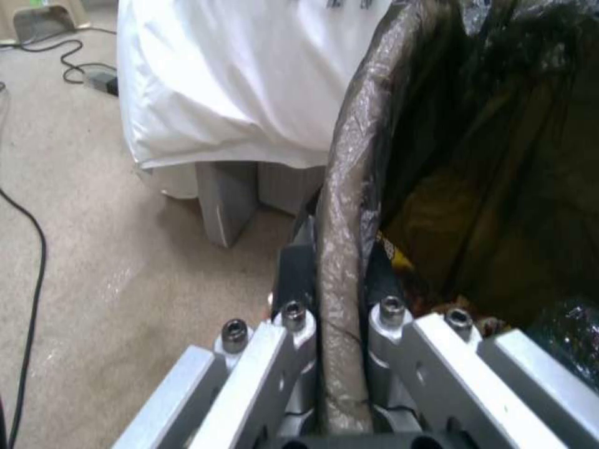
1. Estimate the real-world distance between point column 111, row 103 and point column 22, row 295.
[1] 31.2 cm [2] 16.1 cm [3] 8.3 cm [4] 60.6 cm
4
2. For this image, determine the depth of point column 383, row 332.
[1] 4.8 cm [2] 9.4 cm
2
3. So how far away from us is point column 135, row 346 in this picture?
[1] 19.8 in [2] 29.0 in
1
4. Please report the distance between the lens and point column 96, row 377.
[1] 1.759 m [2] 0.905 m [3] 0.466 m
3
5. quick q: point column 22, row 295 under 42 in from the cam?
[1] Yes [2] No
1
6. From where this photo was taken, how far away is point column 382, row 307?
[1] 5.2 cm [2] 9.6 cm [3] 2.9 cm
2
